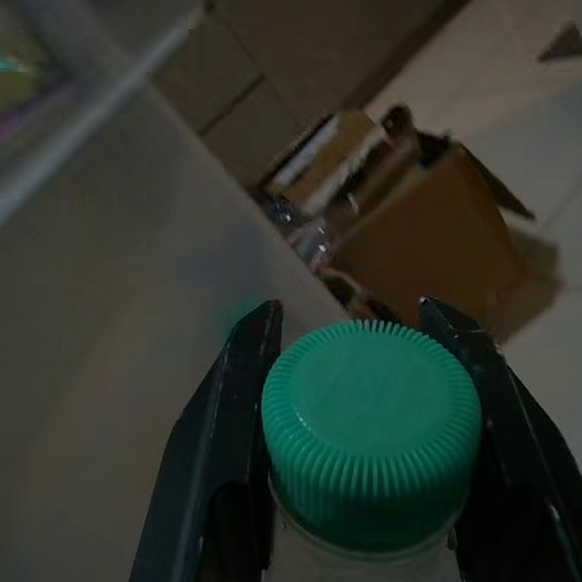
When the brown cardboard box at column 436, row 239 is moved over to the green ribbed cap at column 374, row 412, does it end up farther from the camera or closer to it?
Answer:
closer
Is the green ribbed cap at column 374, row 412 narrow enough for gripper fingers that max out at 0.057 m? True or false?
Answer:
true
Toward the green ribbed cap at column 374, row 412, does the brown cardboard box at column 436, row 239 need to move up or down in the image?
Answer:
down
